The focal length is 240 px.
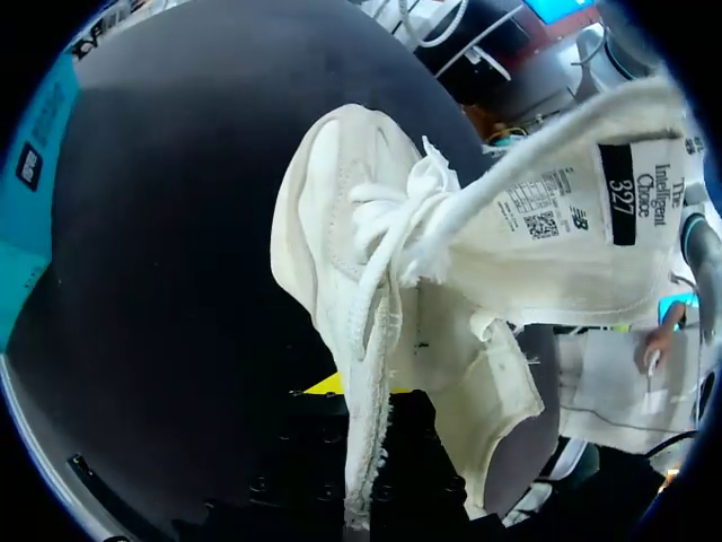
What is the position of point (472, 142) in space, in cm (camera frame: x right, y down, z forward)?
(19.2, -22.6, 32.5)

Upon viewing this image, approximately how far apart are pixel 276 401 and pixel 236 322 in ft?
0.250

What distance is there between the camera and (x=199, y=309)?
0.163 meters

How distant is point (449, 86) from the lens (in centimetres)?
145.2

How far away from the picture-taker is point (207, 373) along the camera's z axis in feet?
0.518

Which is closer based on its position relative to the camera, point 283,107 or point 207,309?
point 207,309

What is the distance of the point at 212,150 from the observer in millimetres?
176

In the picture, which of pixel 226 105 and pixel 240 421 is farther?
pixel 226 105

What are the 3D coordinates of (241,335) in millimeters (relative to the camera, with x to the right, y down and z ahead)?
(-95, 48, 174)

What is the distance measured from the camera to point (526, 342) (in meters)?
0.323

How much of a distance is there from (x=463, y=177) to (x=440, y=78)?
1.882m

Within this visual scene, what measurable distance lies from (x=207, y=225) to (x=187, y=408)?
6.38 inches

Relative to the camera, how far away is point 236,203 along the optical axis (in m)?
0.183

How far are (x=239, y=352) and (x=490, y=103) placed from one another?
8.764ft

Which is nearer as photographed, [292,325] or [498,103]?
[292,325]

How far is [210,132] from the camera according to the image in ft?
0.576

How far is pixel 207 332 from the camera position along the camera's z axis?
16.3 centimetres
